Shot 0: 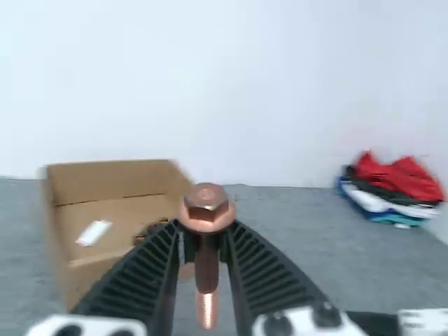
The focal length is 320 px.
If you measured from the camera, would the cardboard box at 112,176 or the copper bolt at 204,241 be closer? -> The copper bolt is closer.
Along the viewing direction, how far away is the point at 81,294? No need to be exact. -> That's 12 inches.
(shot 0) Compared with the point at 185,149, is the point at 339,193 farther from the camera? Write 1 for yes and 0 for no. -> 1
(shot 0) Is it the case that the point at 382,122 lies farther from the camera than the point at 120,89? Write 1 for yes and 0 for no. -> 1
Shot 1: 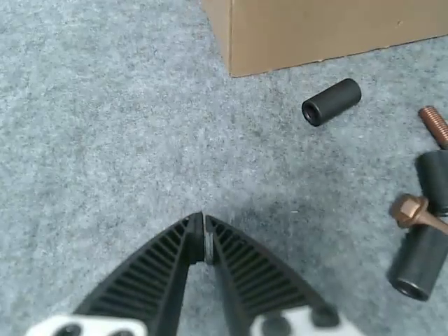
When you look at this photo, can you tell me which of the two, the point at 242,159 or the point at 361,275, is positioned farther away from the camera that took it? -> Farther: the point at 242,159
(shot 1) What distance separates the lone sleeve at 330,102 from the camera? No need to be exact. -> Somewhere near 8 inches.
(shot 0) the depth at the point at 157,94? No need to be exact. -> Close to 20 inches.
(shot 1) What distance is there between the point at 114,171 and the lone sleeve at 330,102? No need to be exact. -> Roughly 5 inches in a straight line.
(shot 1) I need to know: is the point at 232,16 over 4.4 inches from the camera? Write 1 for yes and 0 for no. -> 1
